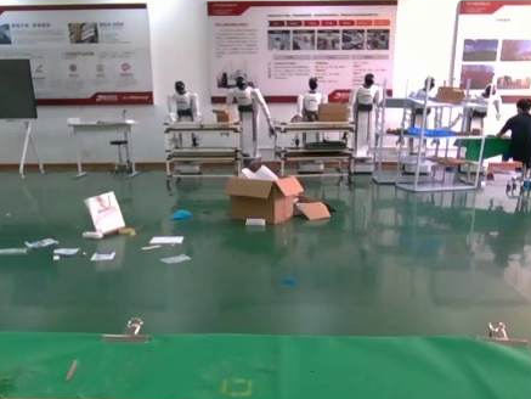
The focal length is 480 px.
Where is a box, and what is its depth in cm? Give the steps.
Pixel: (255, 198)
Edges: (231, 200), (293, 200)
Apparent size = 293 − 231 = 62 px
True size ≈ 57.0 cm
Distance = focal length × true size / apparent size = 480 × 57.0 / 62 = 441.3 cm
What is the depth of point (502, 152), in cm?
599.3
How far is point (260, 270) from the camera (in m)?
3.481
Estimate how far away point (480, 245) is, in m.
4.297
